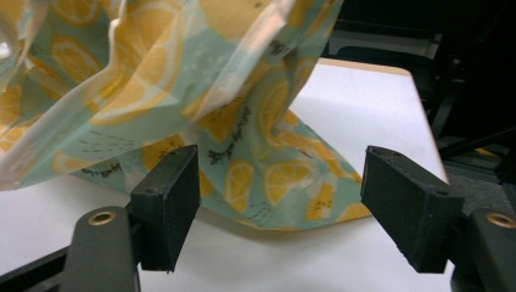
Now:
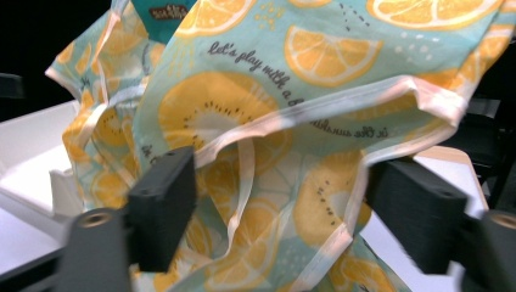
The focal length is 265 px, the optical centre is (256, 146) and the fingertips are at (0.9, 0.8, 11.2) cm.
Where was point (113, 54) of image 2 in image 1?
out of view
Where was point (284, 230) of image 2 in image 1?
[190, 25]
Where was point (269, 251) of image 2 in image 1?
[170, 57]
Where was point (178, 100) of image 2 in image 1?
out of view
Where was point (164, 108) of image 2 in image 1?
out of view
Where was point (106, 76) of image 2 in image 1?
out of view
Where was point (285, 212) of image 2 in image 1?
[190, 3]
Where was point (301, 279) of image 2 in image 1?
[217, 87]
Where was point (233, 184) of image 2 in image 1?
out of view
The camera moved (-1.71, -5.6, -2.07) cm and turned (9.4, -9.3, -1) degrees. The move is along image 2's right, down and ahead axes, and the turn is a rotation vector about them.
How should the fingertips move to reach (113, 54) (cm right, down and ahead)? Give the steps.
Same point in image 1: out of view, so can't triangulate
Depth ≈ 19.5 cm
Right of the camera ≈ -10.6 cm
Down from the camera ≈ -6.9 cm
Offset = (right, down, depth) - fingertips = (-10.6, -6.9, 19.5) - (0.9, 0.8, 11.2) = (-11.5, -7.7, 8.3) cm
Between the fingers? no
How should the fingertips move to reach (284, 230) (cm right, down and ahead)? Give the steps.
Same point in image 1: (190, 25)
Lens distortion: small
Without the rotation = (190, 25) rotated by (-9.4, 9.3, 1) degrees = (238, 76)
Parallax in y = 76 - 230 = -154 px
Pixels from centre = 76 - 146 = -70 px
Depth = (focal length * move down - pixels from centre * move ahead) / parallax = (265 * (-5.6) - (-70) * (-2.07)) / (-154) = (-1484 - 144.9) / (-154) = -1628.9 / (-154) = 10.6 cm
Right of the camera = (x - centre x) * depth / focal length = (284 - 256) * 10.6 / 265 = 1.1 cm
Down from the camera = (y - centre y) * depth / focal length = (230 - 146) * 10.6 / 265 = 3.4 cm
Offset = (right, down, depth) - fingertips = (1.1, 3.4, 10.6) - (0.9, 0.8, 11.2) = (0.2, 2.6, -0.6) cm
Between the fingers? no
